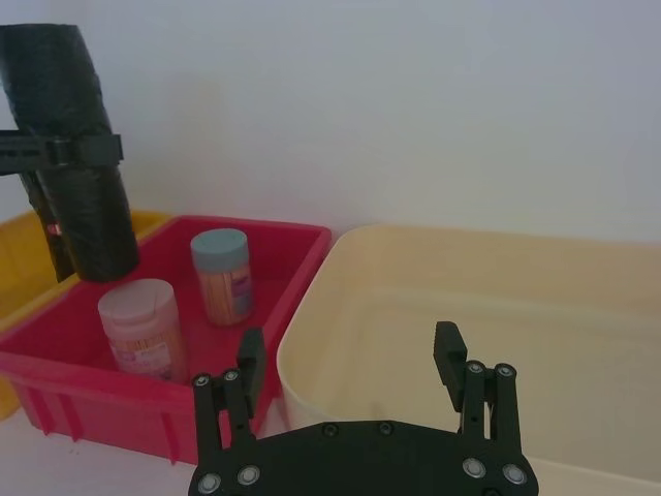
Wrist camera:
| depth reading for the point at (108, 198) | 26 cm |
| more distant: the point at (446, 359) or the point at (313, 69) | the point at (313, 69) |
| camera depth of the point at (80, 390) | 22 cm |
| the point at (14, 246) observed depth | 43 cm |
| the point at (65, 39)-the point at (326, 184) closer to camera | the point at (65, 39) |
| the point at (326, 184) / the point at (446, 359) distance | 27 cm |
